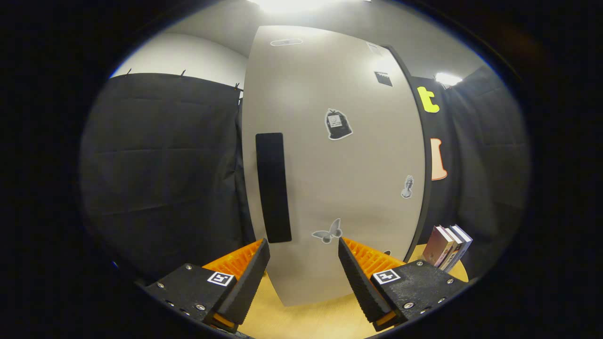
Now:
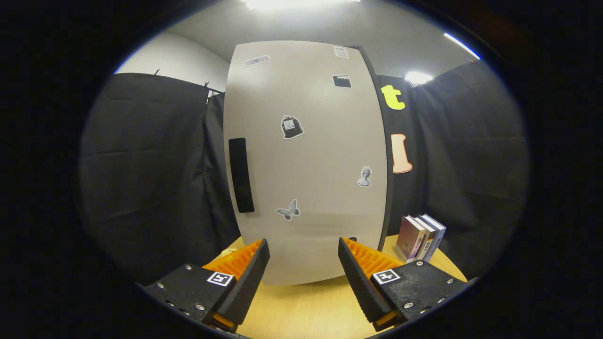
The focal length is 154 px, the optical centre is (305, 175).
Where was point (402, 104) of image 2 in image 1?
[436, 107]
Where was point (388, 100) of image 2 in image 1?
[423, 102]
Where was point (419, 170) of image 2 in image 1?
[454, 177]
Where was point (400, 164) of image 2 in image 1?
[436, 170]
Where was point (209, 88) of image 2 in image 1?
[240, 89]
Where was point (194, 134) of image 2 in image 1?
[227, 134]
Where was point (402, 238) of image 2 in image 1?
[429, 249]
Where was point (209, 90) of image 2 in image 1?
[240, 91]
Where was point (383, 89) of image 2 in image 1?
[419, 90]
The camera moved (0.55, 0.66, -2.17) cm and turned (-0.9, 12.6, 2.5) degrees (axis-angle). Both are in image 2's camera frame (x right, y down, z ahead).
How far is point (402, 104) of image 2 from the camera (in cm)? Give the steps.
Match in image 1: (436, 107)
Lens distortion: too large to triangulate
Depth by eye ≈ 81.1 cm
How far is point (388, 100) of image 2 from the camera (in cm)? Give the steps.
Match in image 1: (423, 102)
Lens distortion: too large to triangulate
Depth by eye ≈ 82.4 cm
